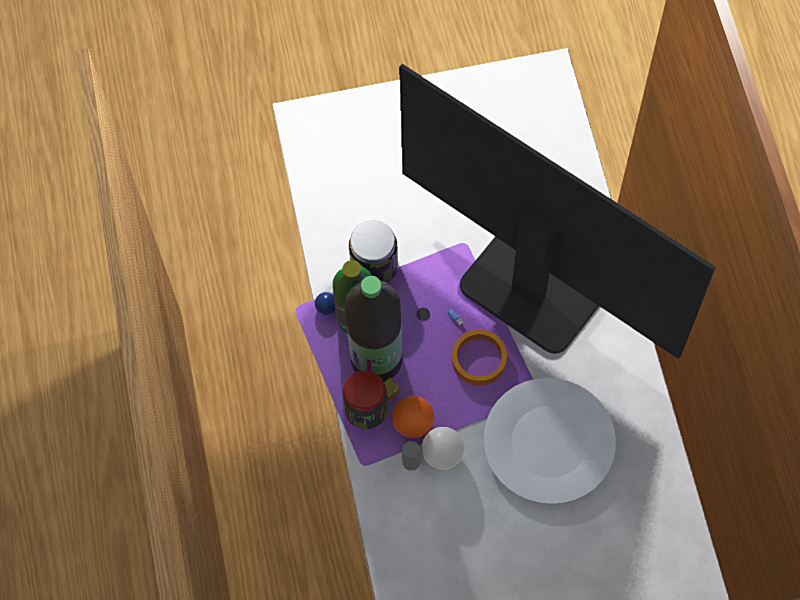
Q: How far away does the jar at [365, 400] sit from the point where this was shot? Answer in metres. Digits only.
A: 2.64
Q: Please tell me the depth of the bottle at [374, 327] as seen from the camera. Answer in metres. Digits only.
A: 2.54
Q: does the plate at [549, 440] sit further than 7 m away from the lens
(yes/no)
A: no
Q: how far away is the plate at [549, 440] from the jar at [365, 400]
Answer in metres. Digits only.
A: 0.32
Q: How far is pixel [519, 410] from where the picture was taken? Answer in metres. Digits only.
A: 2.73
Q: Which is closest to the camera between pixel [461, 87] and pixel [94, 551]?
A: pixel [461, 87]
